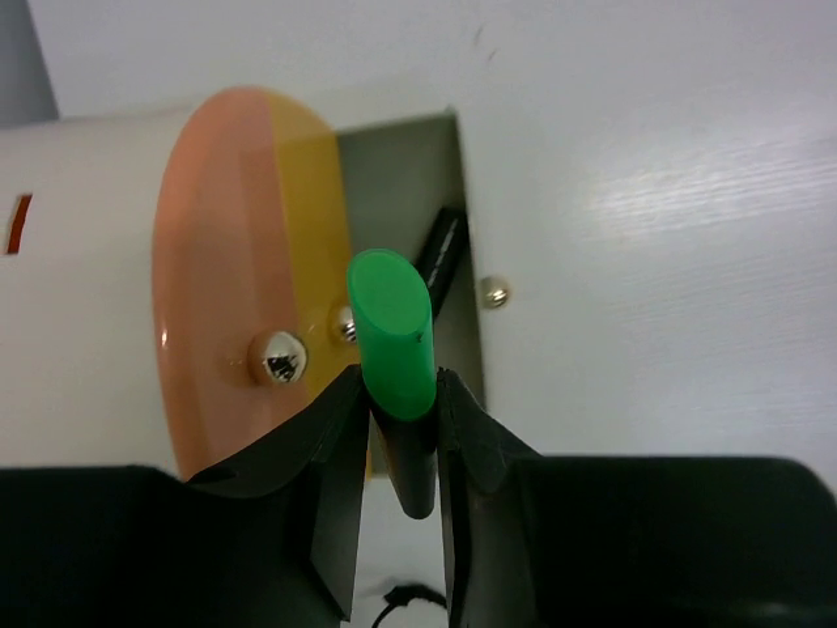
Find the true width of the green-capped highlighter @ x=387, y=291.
Around 0.6in, I'd say.
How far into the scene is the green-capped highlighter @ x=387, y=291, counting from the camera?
Its depth is about 4.3in.
